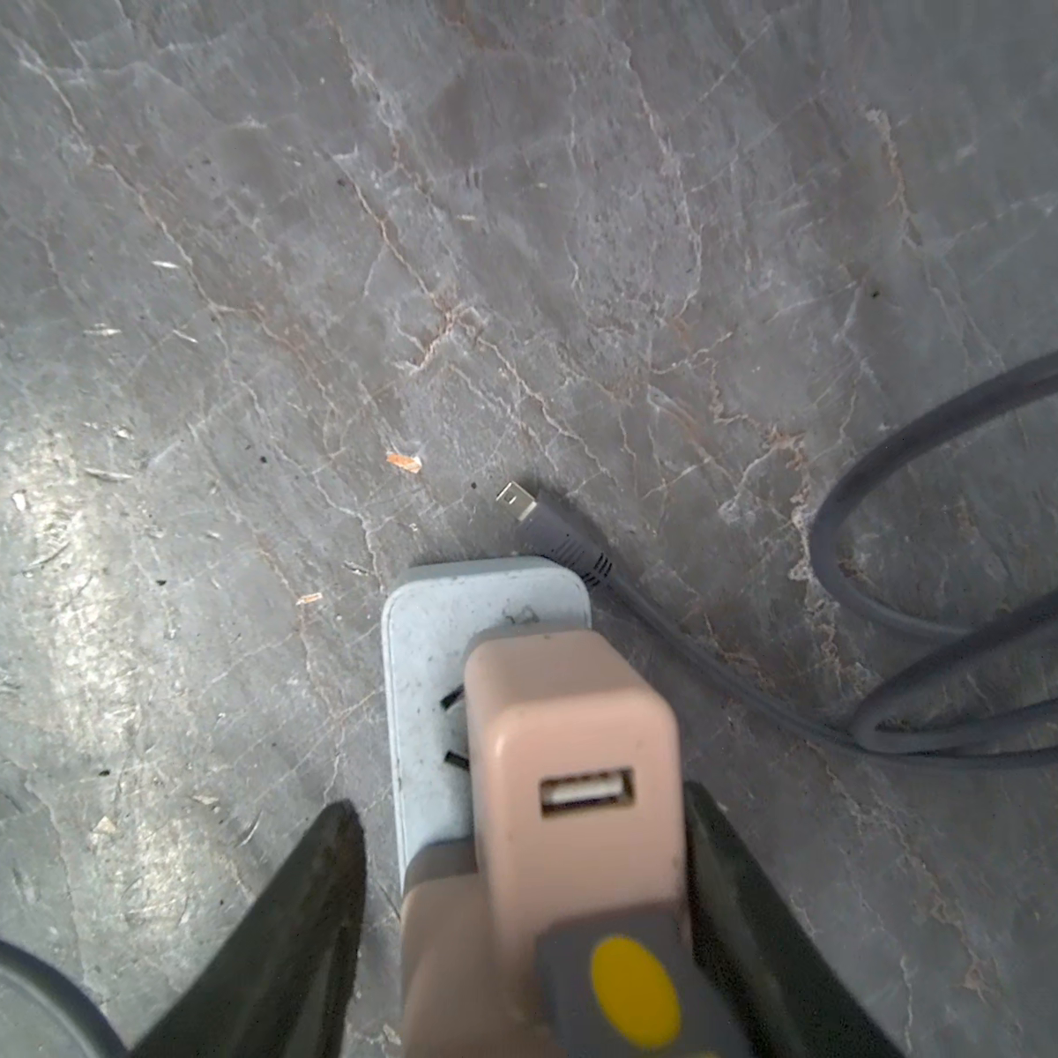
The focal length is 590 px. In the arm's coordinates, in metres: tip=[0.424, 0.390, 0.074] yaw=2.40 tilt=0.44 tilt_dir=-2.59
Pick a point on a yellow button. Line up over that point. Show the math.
Yellow button: pixel (636, 994)
Going straight down, the gripper lands at: (507, 850)
Error right in the image ≈ 0.011 m
Error up in the image ≈ -0.002 m
Image right, in the arm's axes = (cos(yaw), sin(yaw)) = (cos(2.40), sin(2.40)) = (-0.737, 0.675)
Image up, in the arm's axes = (-sin(yaw), cos(yaw)) = (-0.675, -0.737)
Move = error right × image right + error up × image up = 0.011 × (-0.737, 0.675) + (-0.002) × (-0.675, -0.737) = (-0.007, 0.009) m
Goal = tip + move = (0.424, 0.390) + (-0.007, 0.009) = (0.417, 0.399) m
Length of the move = √((-0.007)² + 0.009²) = 0.011 m
Already lined up (within 0.02 m)? 0.011 < 0.02, so yes
